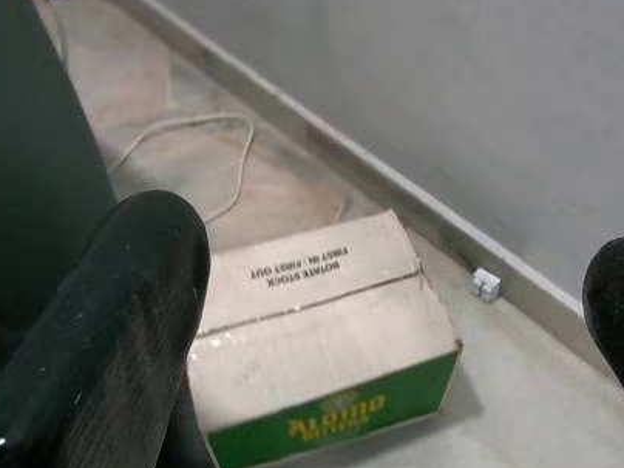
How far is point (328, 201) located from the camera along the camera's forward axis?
1002 millimetres

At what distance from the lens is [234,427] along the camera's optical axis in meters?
0.639

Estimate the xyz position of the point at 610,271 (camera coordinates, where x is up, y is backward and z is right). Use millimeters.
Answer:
(-6, -95, 47)

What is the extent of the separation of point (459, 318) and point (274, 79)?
19.08 inches

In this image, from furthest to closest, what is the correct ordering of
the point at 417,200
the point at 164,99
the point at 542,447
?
the point at 164,99 > the point at 417,200 > the point at 542,447

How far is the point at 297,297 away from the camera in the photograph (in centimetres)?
70.3

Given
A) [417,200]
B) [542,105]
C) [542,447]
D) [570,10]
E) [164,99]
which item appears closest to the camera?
[570,10]

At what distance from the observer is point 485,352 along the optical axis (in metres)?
0.837

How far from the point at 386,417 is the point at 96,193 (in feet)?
1.459

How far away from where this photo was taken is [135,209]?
94 millimetres

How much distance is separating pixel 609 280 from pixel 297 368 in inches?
22.97

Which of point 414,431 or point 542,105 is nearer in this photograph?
point 542,105

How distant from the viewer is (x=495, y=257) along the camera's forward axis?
0.838 metres

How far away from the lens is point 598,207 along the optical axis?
644 millimetres

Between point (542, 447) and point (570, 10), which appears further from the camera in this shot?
point (542, 447)

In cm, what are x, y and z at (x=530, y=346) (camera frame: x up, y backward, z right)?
(-15.4, -83.6, 29.8)

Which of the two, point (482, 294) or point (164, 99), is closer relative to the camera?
point (482, 294)

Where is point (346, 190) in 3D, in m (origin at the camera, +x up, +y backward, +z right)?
(0.070, -1.010, 0.057)

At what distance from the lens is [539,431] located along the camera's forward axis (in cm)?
77.6

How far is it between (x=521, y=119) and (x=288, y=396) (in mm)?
378

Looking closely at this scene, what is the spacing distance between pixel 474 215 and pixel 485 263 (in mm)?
74

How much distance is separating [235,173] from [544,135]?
55.3 centimetres

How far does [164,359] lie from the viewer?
0.270ft
